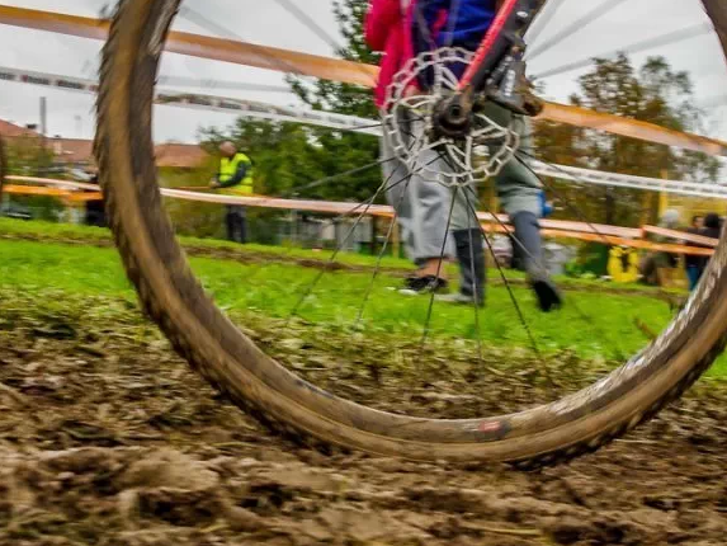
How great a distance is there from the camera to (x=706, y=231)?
7698 millimetres

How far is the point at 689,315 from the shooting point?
2.79 meters

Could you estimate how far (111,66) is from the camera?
2689 millimetres

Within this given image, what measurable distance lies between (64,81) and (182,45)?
29.4 feet

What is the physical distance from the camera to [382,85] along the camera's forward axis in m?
2.86

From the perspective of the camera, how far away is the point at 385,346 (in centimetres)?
433

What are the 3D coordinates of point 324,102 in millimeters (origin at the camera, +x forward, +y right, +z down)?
(3222, -82, -362)

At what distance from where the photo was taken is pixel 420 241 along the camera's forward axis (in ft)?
10.2

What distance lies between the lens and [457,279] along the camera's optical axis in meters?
3.56

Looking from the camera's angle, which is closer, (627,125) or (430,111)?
(430,111)

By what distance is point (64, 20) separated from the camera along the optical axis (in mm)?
8529

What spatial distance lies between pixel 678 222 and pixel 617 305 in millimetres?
1151

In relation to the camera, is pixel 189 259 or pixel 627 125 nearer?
pixel 189 259

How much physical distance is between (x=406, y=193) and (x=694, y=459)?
0.87 metres

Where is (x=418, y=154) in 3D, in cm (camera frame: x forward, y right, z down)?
(284, 10, -22)

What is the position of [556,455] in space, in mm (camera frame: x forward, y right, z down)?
(2736, 347, 326)

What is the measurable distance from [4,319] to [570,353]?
5.51ft

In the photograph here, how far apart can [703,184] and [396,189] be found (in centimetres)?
73

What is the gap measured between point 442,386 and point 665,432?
56cm

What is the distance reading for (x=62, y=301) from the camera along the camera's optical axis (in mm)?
5346

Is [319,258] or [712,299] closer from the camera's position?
[712,299]
